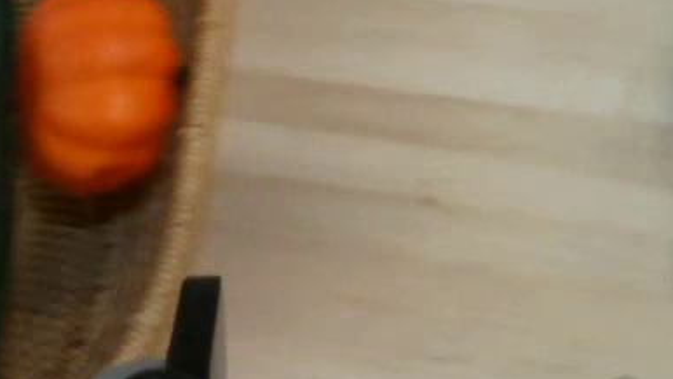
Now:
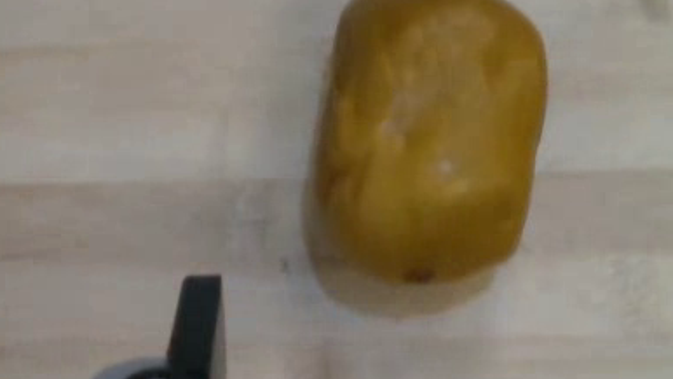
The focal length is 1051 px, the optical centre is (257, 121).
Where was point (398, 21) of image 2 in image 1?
out of view
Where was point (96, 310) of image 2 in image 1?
[528, 194]
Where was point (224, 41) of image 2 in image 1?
[641, 21]
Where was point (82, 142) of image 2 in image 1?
[523, 77]
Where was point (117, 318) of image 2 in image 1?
[544, 203]
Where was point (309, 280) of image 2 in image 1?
out of view
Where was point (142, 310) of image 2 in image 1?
[563, 200]
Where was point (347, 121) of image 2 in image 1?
out of view
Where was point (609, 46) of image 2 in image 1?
out of view
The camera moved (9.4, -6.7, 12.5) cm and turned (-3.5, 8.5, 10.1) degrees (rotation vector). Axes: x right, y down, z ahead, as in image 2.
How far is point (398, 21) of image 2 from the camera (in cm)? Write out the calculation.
In image 1: out of view, so can't triangulate
Estimated depth ≈ 28.0 cm
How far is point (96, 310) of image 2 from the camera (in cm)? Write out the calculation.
In image 1: (528, 194)
Lens distortion: small
With the camera's turn undone = (528, 194) rotated by (3.5, -8.5, -10.1) degrees = (370, 95)
Shift in x = 370 - 96 = 274 px
Pixels from centre = 370 - 257 = 113 px
Depth = (focal length * move right - pixels from centre * move ahead) / shift = (1051 * 9.4 - 113 * 12.5) / 274 = (9879.4 - 1412.5) / 274 = 8466.9 / 274 = 30.9 cm
